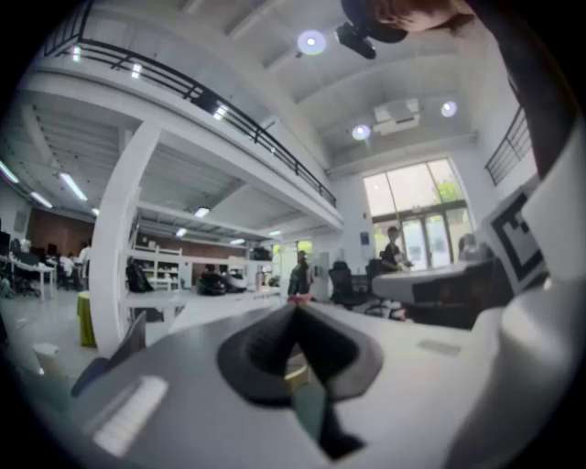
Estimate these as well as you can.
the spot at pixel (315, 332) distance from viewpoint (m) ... 0.084
